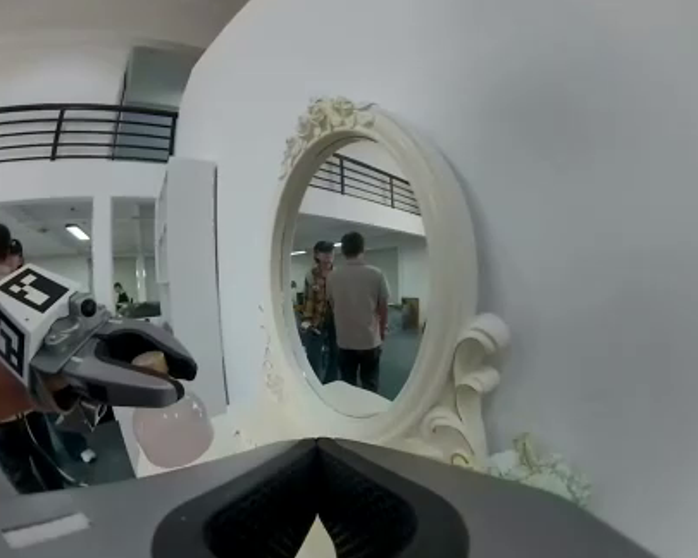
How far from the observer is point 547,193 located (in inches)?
10.91

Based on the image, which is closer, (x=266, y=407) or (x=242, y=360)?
(x=266, y=407)

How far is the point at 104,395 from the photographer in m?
0.142

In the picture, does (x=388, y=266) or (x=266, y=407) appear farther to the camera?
(x=266, y=407)

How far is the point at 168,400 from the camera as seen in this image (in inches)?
6.51

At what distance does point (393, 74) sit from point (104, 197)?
11.242 ft

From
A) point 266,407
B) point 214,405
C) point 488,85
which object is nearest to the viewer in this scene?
point 488,85

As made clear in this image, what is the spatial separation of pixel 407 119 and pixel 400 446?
543 millimetres

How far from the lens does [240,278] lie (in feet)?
3.295

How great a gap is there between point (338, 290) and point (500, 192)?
352mm

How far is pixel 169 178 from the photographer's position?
3.588 ft

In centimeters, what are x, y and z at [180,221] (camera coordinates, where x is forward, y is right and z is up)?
(113.1, -82.8, 30.4)

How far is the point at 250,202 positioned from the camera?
902 millimetres

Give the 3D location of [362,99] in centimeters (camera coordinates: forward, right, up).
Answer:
(48.0, 3.4, 36.4)

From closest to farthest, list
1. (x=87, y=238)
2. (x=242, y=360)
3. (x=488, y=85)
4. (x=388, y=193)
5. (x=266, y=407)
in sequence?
(x=488, y=85)
(x=388, y=193)
(x=266, y=407)
(x=242, y=360)
(x=87, y=238)

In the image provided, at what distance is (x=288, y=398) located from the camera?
65.7 centimetres

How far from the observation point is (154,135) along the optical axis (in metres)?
2.700

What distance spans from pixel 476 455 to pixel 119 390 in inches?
16.15

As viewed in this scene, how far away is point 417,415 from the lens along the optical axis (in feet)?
1.157

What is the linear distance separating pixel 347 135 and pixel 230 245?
2.731ft

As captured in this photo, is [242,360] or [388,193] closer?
[388,193]

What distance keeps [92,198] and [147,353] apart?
3.513m

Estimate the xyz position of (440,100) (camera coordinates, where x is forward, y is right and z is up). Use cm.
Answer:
(36.8, 14.7, 28.1)
